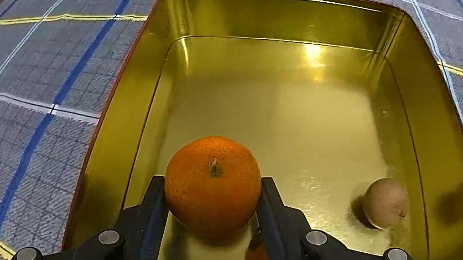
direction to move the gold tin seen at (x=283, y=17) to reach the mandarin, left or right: left
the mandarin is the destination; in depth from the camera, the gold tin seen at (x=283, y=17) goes closer
